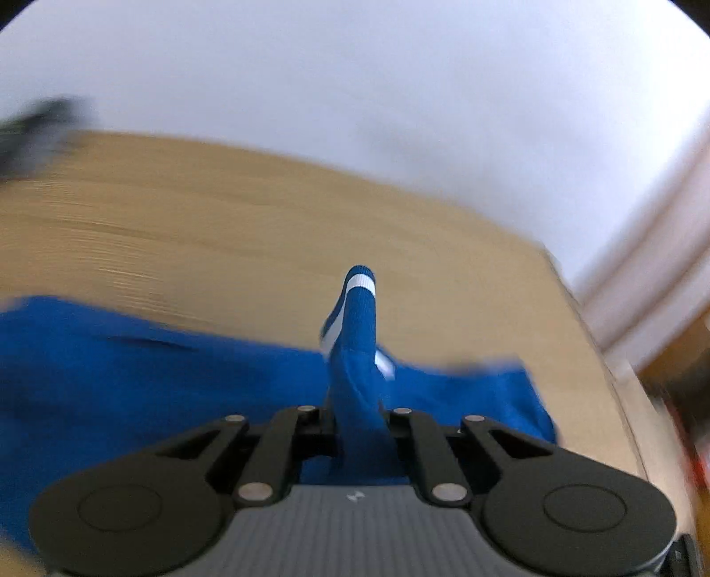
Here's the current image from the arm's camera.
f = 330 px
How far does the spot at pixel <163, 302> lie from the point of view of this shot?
Its depth is about 12.6in.
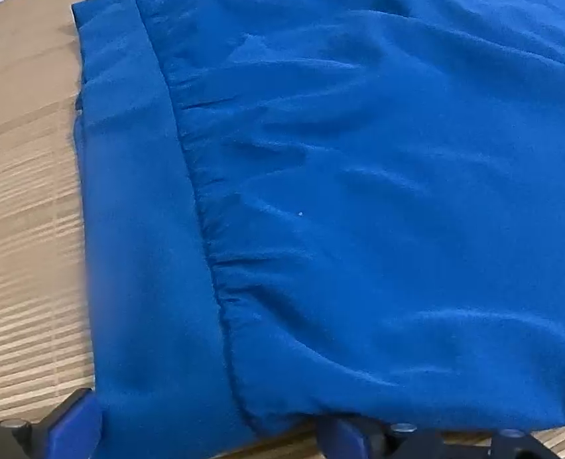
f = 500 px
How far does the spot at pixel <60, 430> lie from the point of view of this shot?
Its depth is about 3.8in.
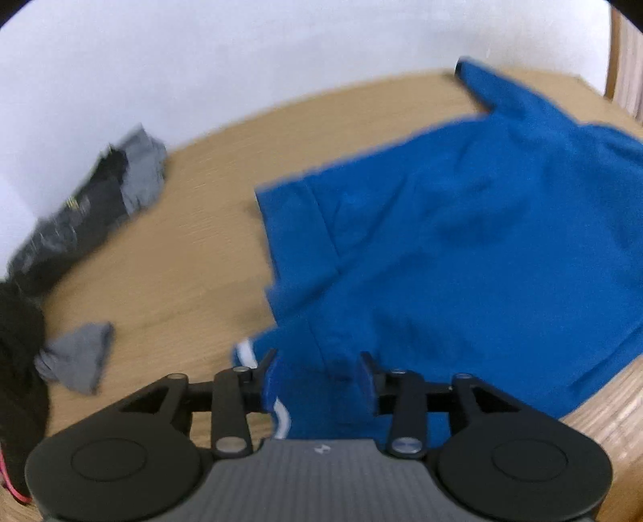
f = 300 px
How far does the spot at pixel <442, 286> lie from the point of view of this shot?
Its depth is about 9.0in.
